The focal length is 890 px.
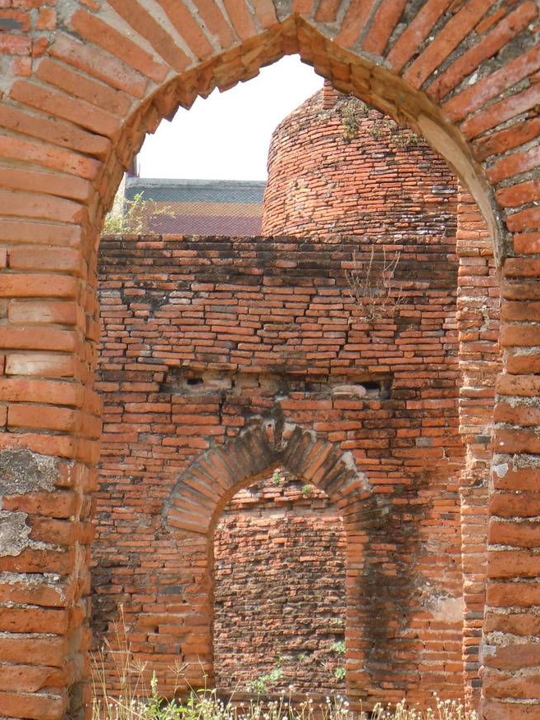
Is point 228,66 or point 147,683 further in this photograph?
point 147,683

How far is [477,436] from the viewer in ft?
23.9

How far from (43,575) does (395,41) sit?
2.28 metres

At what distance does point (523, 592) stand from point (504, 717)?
424 millimetres

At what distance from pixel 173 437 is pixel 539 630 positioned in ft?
17.6

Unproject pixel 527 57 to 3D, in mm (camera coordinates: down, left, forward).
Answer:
(-1077, -918, 3190)

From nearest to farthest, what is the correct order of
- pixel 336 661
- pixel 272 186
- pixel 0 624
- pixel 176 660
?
pixel 0 624 < pixel 176 660 < pixel 336 661 < pixel 272 186

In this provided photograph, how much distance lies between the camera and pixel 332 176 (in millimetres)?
11540

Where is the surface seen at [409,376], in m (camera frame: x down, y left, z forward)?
(0.15, -1.27, 8.08)

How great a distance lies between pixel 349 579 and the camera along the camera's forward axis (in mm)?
7976

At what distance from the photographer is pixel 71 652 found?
10.8 ft

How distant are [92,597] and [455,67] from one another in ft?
19.8

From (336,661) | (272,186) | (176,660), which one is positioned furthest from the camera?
(272,186)

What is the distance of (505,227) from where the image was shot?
3.20 m

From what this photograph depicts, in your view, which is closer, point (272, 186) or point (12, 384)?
point (12, 384)

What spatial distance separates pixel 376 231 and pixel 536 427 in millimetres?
8056

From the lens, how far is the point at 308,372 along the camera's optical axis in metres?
8.10

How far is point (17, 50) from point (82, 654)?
225 centimetres

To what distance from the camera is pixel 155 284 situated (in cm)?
824

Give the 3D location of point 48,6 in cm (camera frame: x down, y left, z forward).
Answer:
(-127, 80, 327)

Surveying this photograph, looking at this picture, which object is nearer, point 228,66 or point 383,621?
point 228,66

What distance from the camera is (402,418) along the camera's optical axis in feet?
26.4

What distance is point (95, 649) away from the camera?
307 inches
